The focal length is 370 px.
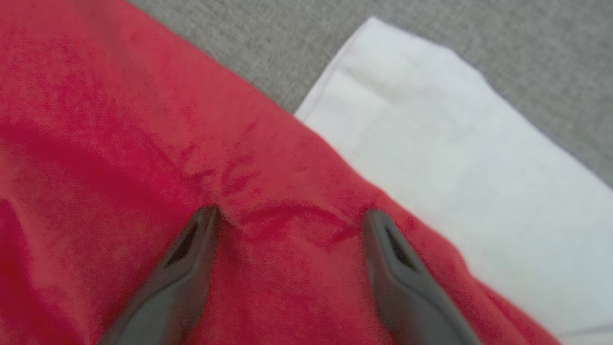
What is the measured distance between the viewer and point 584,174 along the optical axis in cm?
9.9

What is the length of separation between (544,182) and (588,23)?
44mm

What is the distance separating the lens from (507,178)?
10.3cm

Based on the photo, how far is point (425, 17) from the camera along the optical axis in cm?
10.2

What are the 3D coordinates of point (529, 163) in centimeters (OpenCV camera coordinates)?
(6.1, -0.2, 10.2)

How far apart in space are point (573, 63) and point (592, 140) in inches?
0.84

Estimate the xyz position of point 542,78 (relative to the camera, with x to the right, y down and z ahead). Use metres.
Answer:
(0.062, -0.025, 0.100)

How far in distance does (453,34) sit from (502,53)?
14 mm

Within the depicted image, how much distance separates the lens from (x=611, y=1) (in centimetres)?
10.3

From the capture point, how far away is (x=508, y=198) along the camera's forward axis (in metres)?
0.103

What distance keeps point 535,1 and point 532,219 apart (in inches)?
2.33

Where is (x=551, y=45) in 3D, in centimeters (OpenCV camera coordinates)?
(6.5, -3.4, 10.1)

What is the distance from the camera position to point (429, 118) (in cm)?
10.6

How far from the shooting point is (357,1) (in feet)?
0.335

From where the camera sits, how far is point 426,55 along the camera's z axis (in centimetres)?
10.3

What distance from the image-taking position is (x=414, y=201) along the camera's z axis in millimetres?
103
